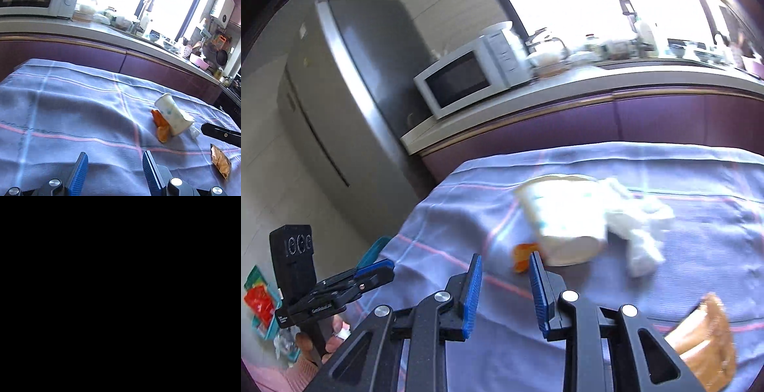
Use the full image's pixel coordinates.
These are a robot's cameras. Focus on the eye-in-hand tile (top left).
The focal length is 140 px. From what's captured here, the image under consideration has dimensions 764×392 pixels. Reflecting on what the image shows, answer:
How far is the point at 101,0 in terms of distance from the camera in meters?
1.018

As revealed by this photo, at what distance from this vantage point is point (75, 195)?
0.069 meters

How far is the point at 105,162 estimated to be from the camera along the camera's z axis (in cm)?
15.5

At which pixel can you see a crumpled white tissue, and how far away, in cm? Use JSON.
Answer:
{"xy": [193, 132], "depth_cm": 30.0}

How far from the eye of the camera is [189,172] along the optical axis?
0.202 meters

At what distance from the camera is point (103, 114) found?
227 mm

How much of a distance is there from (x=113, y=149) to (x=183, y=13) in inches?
74.83

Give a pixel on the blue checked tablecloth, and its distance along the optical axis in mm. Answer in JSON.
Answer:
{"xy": [57, 116], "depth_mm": 190}

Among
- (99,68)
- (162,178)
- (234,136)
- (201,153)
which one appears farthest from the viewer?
(99,68)

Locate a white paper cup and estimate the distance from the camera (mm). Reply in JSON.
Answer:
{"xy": [171, 114], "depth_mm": 254}

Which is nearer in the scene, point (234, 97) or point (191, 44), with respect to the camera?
point (234, 97)

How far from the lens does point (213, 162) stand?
24.4 cm

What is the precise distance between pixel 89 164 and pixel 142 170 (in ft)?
0.246

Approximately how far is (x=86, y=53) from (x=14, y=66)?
305mm

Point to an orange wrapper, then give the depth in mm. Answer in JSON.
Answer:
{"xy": [161, 127], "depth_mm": 255}

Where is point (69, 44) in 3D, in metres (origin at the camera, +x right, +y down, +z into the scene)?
(-0.194, -0.214, 0.505)

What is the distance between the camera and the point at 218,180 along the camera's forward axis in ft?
0.677

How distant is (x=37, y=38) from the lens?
430 mm

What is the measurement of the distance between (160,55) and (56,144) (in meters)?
0.747

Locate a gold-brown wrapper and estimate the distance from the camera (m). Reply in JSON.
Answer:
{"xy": [221, 164], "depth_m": 0.237}

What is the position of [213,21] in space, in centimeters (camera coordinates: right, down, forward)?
(127.3, -111.2, 145.4)

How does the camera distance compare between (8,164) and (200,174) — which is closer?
(8,164)
